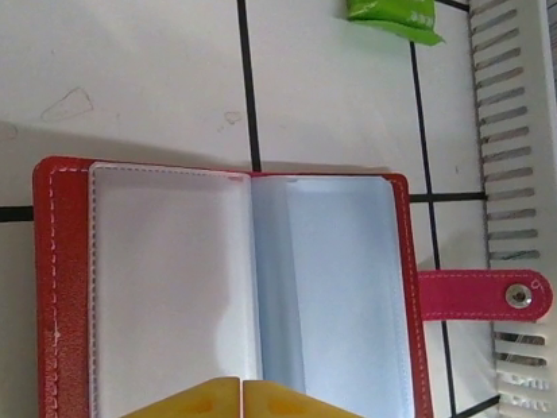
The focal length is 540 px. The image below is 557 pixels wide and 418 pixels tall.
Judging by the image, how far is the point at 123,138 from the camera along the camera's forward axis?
154 mm

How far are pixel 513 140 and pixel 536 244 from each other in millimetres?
51

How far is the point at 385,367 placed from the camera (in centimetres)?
20.1

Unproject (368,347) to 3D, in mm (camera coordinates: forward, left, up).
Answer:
(196, -32, -50)

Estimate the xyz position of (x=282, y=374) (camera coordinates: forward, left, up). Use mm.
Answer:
(170, -1, -52)

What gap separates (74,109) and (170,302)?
0.197 feet

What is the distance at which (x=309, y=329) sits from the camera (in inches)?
7.00

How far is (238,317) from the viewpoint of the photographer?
0.158 metres

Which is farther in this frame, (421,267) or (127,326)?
(421,267)

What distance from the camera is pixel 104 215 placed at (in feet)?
0.428

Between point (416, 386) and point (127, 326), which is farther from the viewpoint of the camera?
point (416, 386)

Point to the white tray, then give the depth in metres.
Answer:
[511,154], 0.265 metres

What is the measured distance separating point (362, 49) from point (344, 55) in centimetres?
1.3

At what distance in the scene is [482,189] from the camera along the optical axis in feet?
0.915

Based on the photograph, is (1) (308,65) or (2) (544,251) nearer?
(1) (308,65)

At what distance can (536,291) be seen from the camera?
0.729 feet

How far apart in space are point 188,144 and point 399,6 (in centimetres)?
11.5

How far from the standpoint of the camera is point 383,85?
23.6 centimetres
